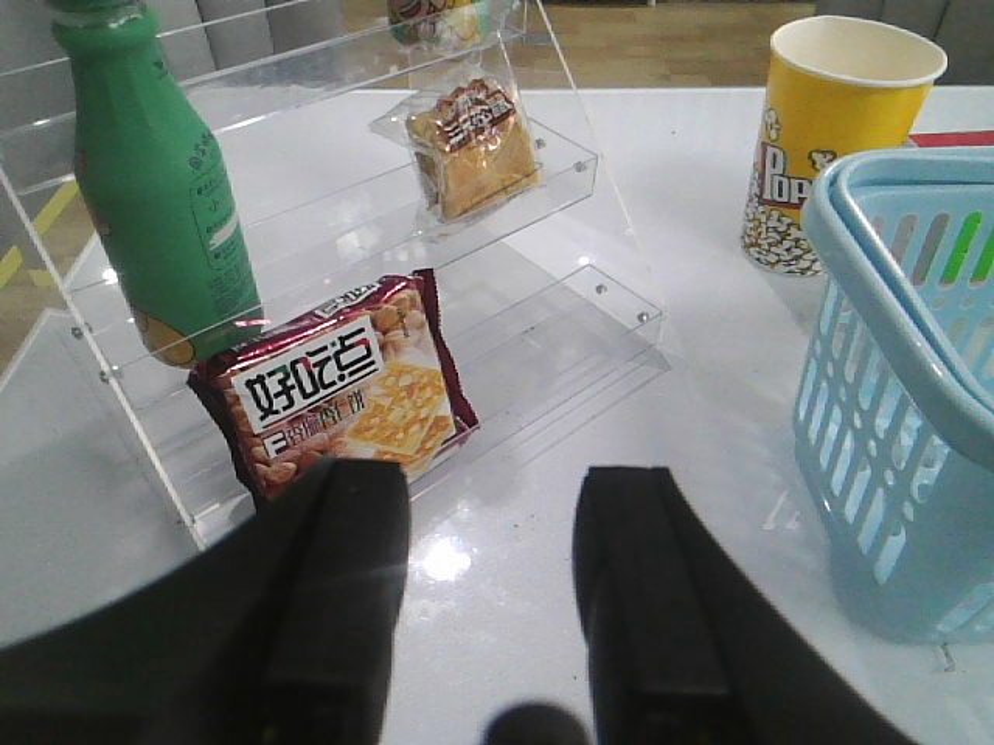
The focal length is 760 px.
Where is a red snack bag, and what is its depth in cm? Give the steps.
Location: (353, 379)
Opposite edges: (233, 456), (449, 352)
Span in the image = √((449 − 233)² + (456 − 352)²) = 240 px
Physical span ≈ 13.6 cm
Depth = focal length × physical span ÷ span in the image = 760 × 13.6 ÷ 240 = 43.1 cm
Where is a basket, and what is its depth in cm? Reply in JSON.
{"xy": [912, 562], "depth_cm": 36.7}
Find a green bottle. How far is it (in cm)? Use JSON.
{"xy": [149, 166], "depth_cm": 34.1}
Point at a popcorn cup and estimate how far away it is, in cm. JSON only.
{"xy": [850, 81], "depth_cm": 51.2}
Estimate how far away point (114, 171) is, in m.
0.340
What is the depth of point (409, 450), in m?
0.459
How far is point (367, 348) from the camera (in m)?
0.418
